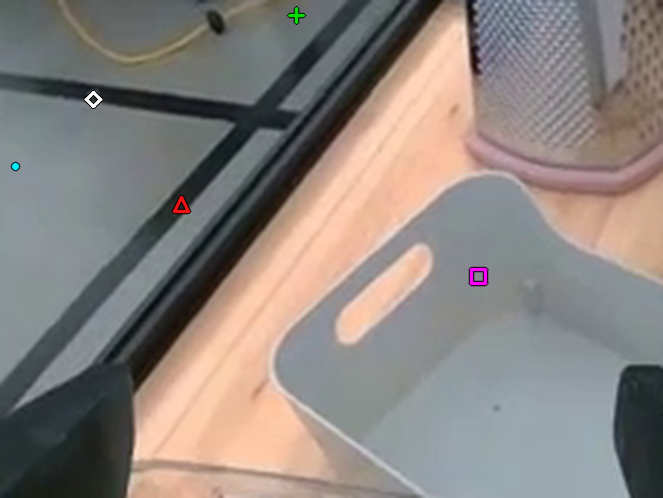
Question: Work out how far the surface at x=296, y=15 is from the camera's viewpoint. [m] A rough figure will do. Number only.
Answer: 2.6

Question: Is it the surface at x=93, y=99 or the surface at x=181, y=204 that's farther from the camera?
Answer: surface at x=93, y=99

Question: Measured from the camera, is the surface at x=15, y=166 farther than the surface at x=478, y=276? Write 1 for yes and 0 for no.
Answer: 1

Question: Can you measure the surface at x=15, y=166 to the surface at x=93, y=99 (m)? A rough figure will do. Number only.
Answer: 0.3

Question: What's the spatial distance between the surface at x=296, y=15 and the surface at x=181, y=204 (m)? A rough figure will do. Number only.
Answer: 0.8

